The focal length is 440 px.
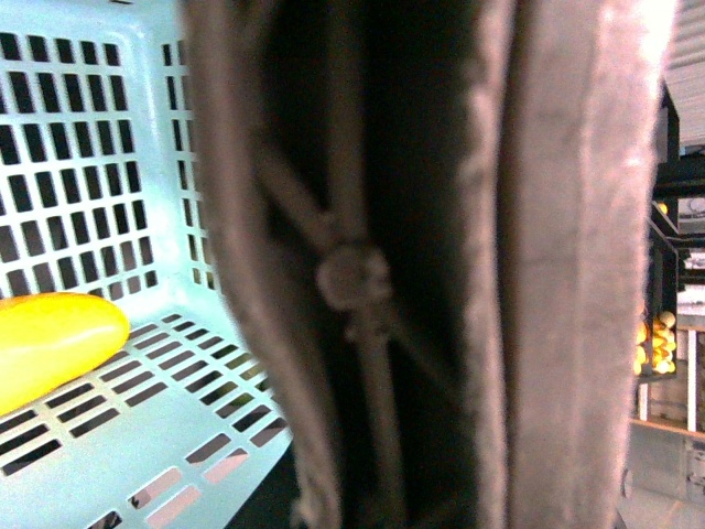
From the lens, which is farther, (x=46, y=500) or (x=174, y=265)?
(x=174, y=265)

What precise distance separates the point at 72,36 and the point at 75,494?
0.813 feet

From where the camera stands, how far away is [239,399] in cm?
26.7

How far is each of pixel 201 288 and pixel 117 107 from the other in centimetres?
13.5

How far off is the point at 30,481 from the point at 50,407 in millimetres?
53

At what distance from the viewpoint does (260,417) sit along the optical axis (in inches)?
9.98

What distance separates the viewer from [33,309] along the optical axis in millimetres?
239

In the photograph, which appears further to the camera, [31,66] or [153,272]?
[153,272]

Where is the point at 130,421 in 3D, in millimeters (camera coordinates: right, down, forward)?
(-127, 86, 249)

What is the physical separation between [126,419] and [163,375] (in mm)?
37

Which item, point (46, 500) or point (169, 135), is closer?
point (46, 500)

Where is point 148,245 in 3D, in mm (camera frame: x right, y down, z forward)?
(-150, -19, 323)

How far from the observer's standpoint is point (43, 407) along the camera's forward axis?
0.255 metres

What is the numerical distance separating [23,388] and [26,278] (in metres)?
0.076

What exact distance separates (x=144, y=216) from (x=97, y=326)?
0.093 m

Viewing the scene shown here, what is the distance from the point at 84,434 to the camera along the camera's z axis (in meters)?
0.240

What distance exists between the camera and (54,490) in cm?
20.9

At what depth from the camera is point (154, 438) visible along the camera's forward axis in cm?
24.0

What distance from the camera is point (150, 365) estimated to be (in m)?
0.290

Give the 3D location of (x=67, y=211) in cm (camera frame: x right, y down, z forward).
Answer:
(-18.0, -3.8, 27.6)

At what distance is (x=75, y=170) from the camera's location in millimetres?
275
